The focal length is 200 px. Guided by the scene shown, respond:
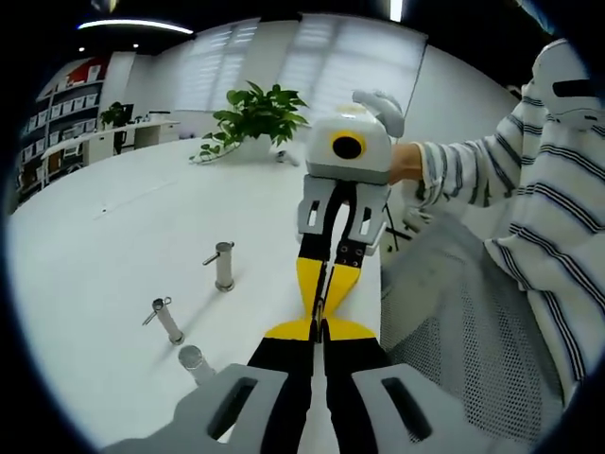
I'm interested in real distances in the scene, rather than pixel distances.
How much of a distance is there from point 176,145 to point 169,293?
1010mm

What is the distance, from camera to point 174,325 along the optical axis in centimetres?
14.0

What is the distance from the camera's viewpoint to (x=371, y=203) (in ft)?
0.560

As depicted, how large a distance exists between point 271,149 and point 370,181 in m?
1.096

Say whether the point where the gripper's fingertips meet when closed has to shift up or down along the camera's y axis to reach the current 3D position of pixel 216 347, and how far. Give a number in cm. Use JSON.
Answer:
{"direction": "down", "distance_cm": 6.2}

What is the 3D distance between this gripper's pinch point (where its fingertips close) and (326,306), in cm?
2.3

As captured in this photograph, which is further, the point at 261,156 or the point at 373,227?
the point at 261,156

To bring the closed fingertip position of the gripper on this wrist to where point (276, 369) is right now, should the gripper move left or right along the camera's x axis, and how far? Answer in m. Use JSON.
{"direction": "left", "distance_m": 0.018}

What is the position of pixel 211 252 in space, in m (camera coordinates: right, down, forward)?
(-0.166, 0.032, 0.284)

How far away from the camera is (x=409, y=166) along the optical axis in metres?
0.228

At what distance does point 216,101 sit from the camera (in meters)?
2.375

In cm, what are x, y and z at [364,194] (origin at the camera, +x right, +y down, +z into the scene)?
(4.3, -3.4, 17.6)

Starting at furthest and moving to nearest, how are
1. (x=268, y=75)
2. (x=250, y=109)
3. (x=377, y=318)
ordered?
(x=268, y=75) > (x=250, y=109) > (x=377, y=318)

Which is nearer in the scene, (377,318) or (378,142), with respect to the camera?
(378,142)

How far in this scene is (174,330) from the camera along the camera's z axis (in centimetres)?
14.1

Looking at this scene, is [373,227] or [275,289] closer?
[373,227]

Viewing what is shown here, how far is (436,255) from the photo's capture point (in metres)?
0.277

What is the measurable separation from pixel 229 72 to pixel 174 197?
3113 mm

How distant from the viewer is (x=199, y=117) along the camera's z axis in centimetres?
252.8

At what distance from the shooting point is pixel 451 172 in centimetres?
22.7

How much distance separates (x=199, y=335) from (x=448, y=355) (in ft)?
0.930

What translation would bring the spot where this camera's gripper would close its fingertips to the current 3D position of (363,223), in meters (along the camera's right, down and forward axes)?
(0.036, -0.065, 0.050)

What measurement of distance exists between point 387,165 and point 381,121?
3.8 cm

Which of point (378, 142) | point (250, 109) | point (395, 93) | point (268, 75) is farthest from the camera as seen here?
point (268, 75)

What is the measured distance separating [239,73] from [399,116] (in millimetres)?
3234

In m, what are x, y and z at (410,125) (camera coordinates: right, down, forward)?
(1.056, -1.192, 1.843)

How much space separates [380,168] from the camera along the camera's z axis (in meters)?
0.156
